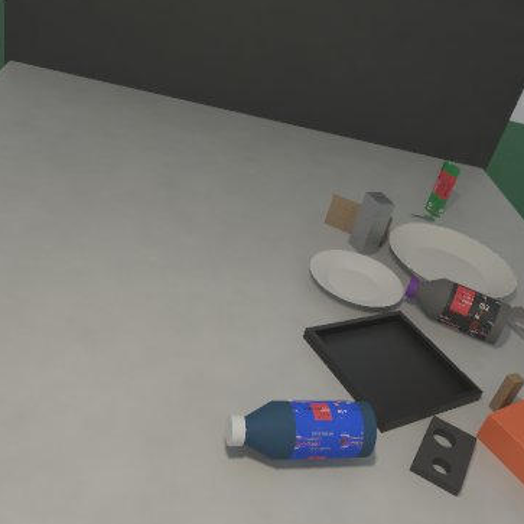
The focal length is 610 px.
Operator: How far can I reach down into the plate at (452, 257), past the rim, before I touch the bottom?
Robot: 3 cm
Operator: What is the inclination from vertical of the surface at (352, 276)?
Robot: 88°
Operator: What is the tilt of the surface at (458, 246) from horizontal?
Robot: 36°
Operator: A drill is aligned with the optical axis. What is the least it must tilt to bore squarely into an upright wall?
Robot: 31°
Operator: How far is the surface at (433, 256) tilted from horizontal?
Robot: 1°
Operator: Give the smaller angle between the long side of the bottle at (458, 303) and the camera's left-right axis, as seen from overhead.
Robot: 23°
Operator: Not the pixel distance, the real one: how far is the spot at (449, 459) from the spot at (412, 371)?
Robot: 15 cm
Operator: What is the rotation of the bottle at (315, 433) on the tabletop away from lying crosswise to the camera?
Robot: 12°
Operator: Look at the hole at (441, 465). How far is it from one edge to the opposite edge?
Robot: 2 cm
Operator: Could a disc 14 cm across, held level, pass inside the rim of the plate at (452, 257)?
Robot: yes
